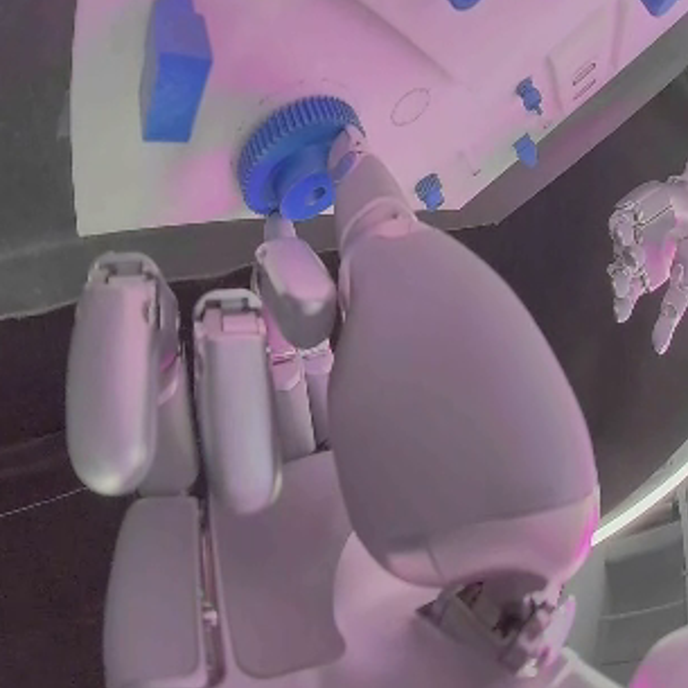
Can you tell if the surface at [260, 77] is more than 4.5 cm away from the camera? yes
I'd like to know which is nearer the camera: the surface at [242, 12] or the surface at [188, 269]. the surface at [242, 12]
Verify: the surface at [231, 95] has smaller depth from the camera than the surface at [526, 64]. yes
what depth is the surface at [118, 219] at
Answer in cm. Roughly is fine. about 11 cm
